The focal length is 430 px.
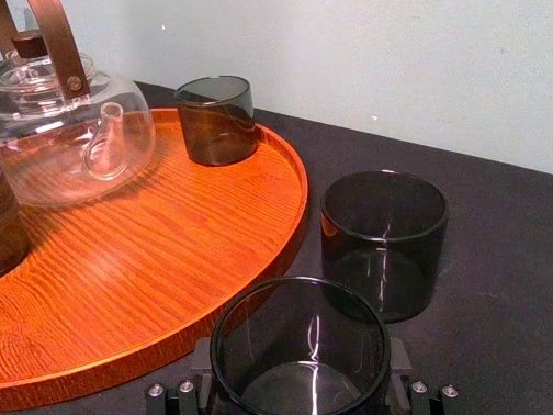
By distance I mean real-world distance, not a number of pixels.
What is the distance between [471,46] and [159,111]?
0.326 m

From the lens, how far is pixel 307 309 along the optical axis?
194 millimetres

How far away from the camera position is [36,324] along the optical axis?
0.845 feet

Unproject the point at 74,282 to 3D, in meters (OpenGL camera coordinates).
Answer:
(-0.135, -0.050, -0.287)

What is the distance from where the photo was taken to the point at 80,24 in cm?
71.0

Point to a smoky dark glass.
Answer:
(301, 374)

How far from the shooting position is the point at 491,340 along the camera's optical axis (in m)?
0.228

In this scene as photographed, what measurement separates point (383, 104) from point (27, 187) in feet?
1.090

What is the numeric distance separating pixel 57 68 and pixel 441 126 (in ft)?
1.090

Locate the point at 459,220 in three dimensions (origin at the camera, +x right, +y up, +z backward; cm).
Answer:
(13.7, -1.0, -32.1)

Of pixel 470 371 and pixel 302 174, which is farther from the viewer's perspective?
pixel 302 174

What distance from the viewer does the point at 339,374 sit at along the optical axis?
19.4 centimetres

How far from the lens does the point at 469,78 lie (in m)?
0.380

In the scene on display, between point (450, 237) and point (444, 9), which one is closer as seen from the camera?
point (450, 237)

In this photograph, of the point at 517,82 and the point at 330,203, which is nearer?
the point at 330,203

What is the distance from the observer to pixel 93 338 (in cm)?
24.4

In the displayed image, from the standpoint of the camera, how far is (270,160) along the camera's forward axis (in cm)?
41.0

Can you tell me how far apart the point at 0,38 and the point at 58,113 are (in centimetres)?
12.2
